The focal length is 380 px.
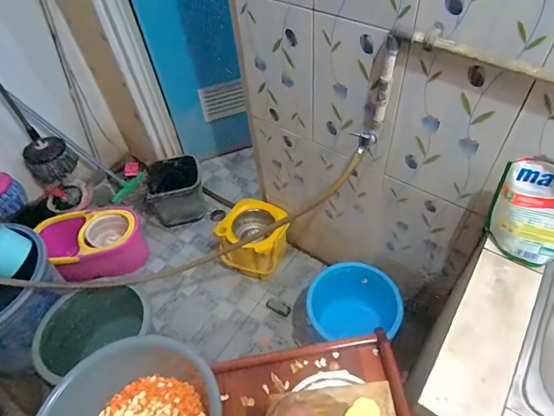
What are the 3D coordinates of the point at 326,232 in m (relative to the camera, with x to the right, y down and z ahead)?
(0.197, 0.096, 1.469)

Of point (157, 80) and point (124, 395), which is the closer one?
point (124, 395)

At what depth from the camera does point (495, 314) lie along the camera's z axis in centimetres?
76.2

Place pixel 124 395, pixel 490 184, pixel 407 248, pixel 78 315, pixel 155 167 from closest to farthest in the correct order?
1. pixel 124 395
2. pixel 490 184
3. pixel 407 248
4. pixel 78 315
5. pixel 155 167

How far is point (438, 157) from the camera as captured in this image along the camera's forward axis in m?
0.909

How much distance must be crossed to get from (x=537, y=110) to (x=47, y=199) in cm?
181.0

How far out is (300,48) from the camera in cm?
96.4

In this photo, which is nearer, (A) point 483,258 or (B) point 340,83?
(A) point 483,258

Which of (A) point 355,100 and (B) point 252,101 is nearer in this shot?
(A) point 355,100

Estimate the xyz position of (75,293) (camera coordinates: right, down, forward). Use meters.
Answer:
(-0.673, 0.285, 1.321)

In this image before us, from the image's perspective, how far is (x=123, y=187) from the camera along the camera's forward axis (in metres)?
1.936

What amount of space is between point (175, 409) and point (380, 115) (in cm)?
76.6

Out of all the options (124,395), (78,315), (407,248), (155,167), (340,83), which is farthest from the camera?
(155,167)

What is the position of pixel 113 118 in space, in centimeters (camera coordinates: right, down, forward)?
(-86.1, -47.5, 204.8)

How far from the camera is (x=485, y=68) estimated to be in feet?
2.270

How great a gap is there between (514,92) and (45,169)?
168.2cm

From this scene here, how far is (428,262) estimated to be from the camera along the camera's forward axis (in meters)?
1.175

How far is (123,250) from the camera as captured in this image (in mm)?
1771

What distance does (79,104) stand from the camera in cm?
189.0

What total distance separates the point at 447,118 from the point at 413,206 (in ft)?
1.046

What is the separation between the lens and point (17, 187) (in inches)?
60.56

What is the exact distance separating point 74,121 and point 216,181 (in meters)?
0.784

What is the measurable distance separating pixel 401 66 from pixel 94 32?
152.8 centimetres
